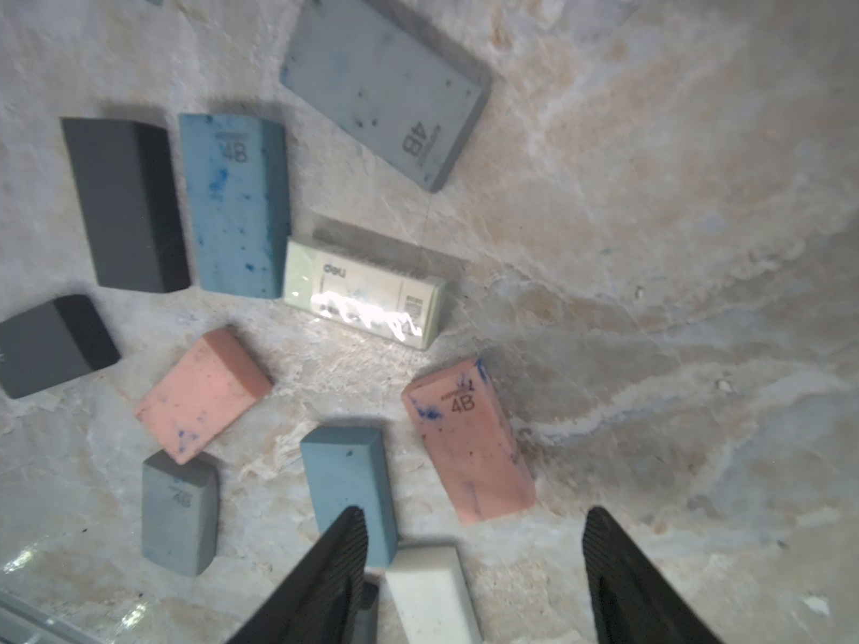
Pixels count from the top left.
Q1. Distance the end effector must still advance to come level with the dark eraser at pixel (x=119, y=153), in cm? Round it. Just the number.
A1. 4

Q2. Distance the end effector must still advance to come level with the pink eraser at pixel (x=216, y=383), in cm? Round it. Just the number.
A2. 3

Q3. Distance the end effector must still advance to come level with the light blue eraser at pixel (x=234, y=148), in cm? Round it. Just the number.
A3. 4

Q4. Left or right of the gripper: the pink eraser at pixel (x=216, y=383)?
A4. left

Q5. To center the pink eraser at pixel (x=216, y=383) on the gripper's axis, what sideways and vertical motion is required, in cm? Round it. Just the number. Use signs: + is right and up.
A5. [-8, 2]

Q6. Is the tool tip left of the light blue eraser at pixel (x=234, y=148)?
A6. No

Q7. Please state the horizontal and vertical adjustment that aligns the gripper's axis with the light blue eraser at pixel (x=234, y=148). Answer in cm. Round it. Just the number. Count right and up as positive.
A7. [-6, 8]

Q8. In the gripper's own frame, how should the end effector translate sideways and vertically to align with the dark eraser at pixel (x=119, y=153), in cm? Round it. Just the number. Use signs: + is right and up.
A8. [-10, 8]

